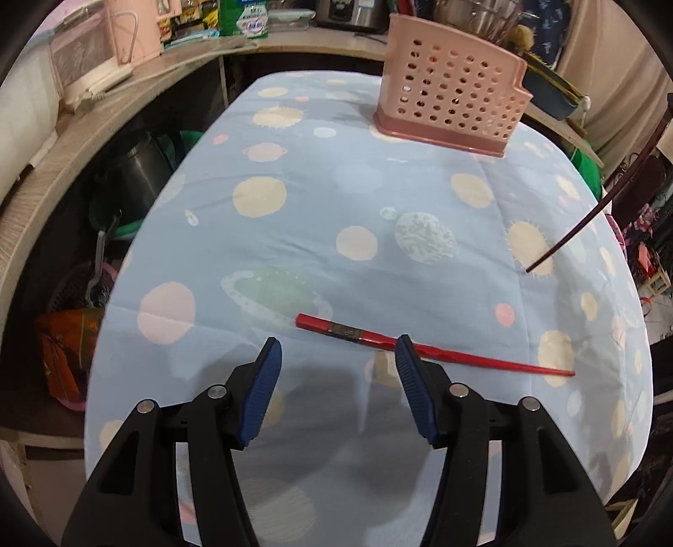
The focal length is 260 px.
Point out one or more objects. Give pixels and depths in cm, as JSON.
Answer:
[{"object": "pink perforated utensil holder", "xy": [452, 107], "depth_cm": 22.2}, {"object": "blue patterned tablecloth", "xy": [336, 219], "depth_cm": 19.3}, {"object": "red chopstick", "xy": [428, 348], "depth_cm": 15.0}]

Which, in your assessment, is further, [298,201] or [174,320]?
[298,201]

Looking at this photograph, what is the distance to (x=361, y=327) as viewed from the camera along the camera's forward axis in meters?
0.154

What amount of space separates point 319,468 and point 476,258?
18.7 cm

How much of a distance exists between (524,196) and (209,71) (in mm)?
636

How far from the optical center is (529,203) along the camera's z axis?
0.233 m

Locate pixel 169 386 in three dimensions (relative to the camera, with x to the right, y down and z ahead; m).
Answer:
(-0.103, 0.069, 0.123)

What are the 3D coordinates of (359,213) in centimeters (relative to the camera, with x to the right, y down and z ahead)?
(1.7, -4.7, 19.8)

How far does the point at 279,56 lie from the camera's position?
1.382 feet

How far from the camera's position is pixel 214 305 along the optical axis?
152 millimetres

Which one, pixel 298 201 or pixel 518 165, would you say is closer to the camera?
pixel 298 201

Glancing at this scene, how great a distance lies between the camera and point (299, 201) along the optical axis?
19.9cm

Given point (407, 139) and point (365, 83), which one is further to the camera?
point (365, 83)

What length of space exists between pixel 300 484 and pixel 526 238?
276mm

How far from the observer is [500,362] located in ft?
0.481

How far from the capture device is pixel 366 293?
16.6 centimetres

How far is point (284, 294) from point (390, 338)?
7.1cm

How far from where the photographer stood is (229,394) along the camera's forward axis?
7.3 cm
